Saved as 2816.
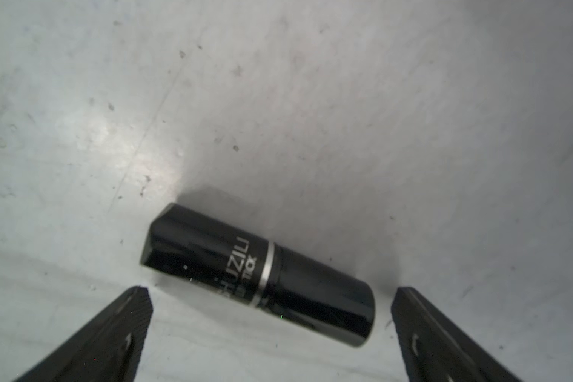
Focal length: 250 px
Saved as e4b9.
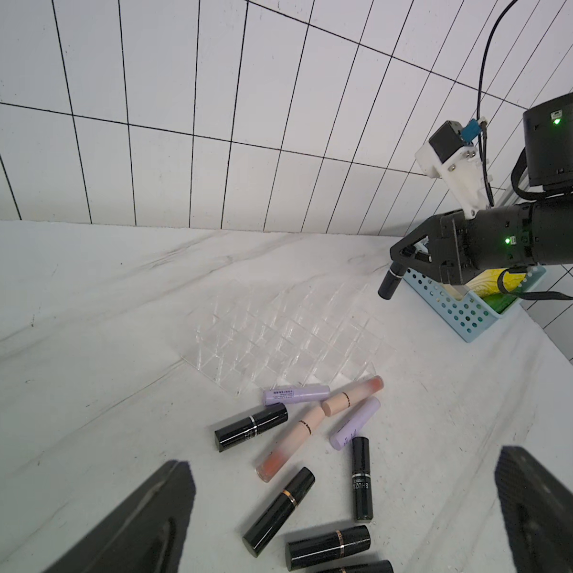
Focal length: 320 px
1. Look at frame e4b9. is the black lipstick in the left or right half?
right
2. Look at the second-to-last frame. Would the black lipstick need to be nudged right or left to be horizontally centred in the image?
right
